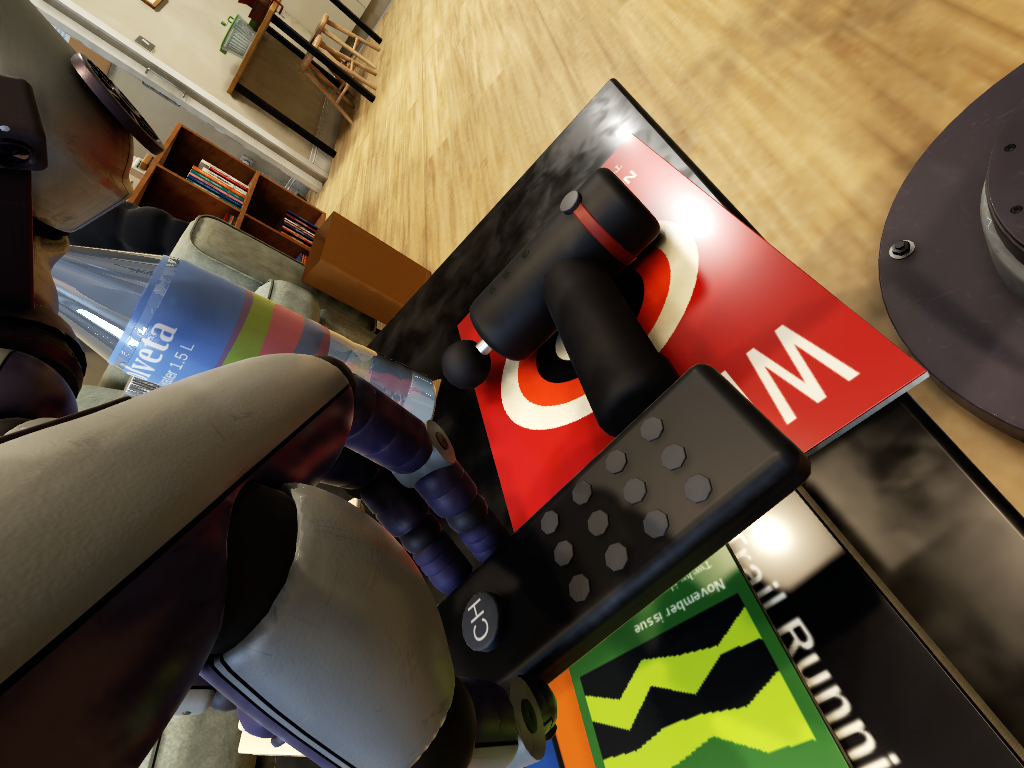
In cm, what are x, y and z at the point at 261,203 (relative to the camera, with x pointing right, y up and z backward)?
(-131.6, 94.8, -270.5)

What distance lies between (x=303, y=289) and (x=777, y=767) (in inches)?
57.01

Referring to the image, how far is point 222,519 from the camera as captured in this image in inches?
2.70

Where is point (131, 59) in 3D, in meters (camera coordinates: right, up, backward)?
(-2.216, 1.890, -2.999)

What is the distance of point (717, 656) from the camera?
206 mm

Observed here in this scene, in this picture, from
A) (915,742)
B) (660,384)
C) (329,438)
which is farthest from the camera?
(660,384)

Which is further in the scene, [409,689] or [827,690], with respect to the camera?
[827,690]

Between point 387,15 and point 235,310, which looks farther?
point 387,15

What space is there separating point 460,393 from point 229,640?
0.398m

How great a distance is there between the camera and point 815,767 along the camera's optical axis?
171 mm

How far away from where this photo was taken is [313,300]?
1402mm

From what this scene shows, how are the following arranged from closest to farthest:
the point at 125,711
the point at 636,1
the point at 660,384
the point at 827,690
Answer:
the point at 125,711, the point at 827,690, the point at 660,384, the point at 636,1

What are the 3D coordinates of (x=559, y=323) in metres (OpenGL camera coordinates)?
(0.029, 0.037, -0.316)

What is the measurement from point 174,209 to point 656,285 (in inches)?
103.74

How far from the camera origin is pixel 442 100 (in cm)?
240.9

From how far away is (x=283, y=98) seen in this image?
3.868 meters

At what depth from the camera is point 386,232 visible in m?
2.258

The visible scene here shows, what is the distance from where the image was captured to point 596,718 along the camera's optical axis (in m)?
0.232

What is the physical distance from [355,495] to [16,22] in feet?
0.754

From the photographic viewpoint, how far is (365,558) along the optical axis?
81mm

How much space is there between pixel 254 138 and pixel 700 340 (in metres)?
3.959

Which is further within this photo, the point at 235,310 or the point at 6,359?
the point at 235,310

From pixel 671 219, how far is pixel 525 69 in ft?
5.872
